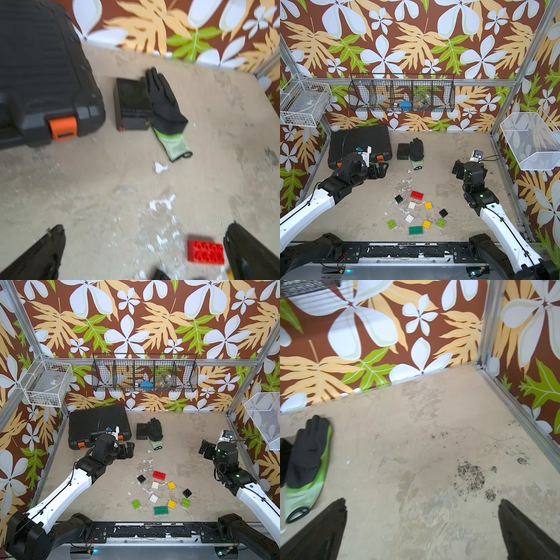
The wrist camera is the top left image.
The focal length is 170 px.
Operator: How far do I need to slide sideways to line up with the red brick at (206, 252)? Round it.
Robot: That's 4 in right.
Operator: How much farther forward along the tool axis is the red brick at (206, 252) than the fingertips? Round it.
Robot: Estimated 5 in.
